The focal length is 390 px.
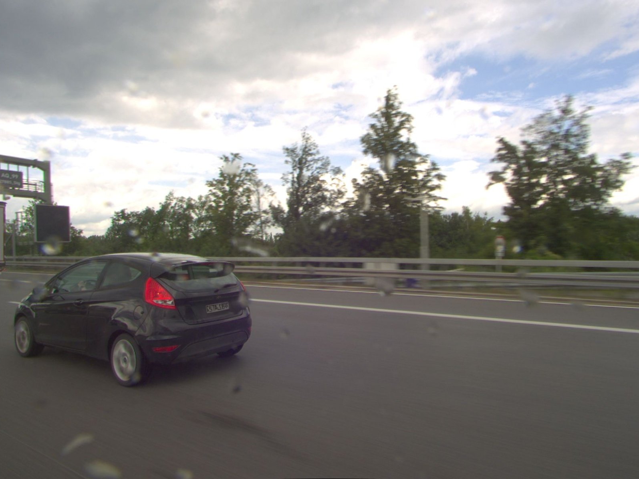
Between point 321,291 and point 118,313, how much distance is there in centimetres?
1034

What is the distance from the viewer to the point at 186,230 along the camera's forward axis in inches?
1850

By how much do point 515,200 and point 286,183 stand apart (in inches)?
966

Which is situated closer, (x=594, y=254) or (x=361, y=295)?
(x=361, y=295)

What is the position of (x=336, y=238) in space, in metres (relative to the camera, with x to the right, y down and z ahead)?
(1.35, -0.04, 30.67)

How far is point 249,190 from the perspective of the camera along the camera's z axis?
40602 millimetres

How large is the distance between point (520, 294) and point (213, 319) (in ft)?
37.8

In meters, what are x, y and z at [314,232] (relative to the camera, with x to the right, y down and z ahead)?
(-0.35, -0.51, 30.13)

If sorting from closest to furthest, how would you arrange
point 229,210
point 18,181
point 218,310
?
point 218,310, point 18,181, point 229,210

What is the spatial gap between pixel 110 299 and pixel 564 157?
3005 cm

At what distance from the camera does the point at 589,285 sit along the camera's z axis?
1141 centimetres

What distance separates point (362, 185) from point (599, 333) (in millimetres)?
25024

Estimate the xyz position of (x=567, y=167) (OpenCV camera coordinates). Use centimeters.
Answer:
(1726, -483, 2705)

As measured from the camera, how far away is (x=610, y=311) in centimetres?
949

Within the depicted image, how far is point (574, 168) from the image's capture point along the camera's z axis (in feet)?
89.9

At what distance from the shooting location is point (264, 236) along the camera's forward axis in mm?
46701

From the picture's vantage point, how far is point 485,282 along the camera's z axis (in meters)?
13.1

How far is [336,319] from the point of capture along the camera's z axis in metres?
8.61

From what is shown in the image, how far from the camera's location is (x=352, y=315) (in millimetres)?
9031

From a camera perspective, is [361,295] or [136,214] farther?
[136,214]

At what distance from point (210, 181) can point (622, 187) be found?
118 feet

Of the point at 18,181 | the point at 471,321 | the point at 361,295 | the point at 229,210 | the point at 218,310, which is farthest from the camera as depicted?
the point at 229,210

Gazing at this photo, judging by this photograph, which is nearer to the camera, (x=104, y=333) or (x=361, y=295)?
(x=104, y=333)
